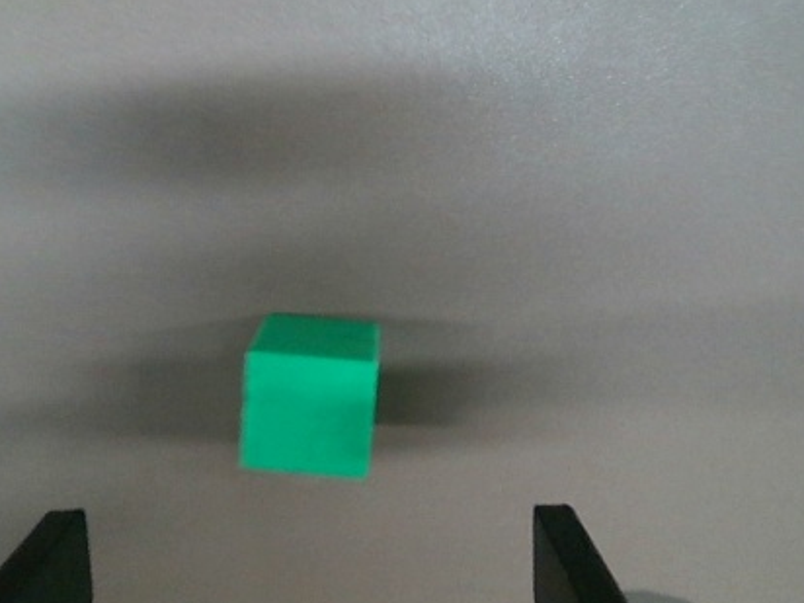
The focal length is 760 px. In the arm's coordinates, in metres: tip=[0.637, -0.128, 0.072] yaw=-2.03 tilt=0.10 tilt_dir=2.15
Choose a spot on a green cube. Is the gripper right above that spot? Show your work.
Green cube: pixel (311, 367)
Going straight down, the gripper lands at: (330, 425)
Offset right in the image ≈ -0.005 m
Offset up in the image ≈ 0.017 m
Image right, in the arm's axes = (cos(yaw), sin(yaw)) = (cos(-2.03), sin(-2.03)) = (-0.443, -0.896)
Image up, in the arm's axes = (-sin(yaw), cos(yaw)) = (0.896, -0.443)
Move = offset right · image right + offset up · image up = -0.005 · (-0.443, -0.896) + 0.017 · (0.896, -0.443) = (0.017, -0.003) m
Goal = tip + move = (0.637, -0.128) + (0.017, -0.003) = (0.654, -0.131) m
Length of the move = √(0.017² + (-0.003)²) = 0.017 m
Lined up (within 0.02 m)? 0.017 < 0.02, so yes
